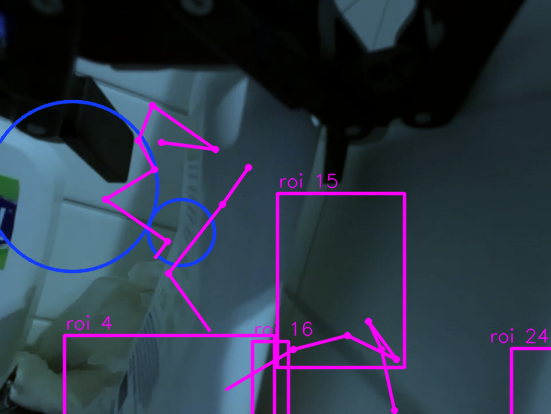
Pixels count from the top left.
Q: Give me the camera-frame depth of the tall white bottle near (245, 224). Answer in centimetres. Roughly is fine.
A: About 12 centimeters.
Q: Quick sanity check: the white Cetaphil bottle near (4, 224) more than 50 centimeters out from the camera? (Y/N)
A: N.
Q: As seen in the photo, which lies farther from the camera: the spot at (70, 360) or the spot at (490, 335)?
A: The spot at (70, 360).
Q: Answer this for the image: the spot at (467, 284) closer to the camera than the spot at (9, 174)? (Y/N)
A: Y.
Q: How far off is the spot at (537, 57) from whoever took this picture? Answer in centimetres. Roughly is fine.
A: About 9 centimeters.
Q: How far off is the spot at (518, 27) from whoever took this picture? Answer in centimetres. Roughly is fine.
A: About 9 centimeters.
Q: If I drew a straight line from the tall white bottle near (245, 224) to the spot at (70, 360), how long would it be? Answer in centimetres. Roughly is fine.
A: About 16 centimeters.
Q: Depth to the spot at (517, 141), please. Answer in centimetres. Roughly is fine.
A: About 8 centimeters.
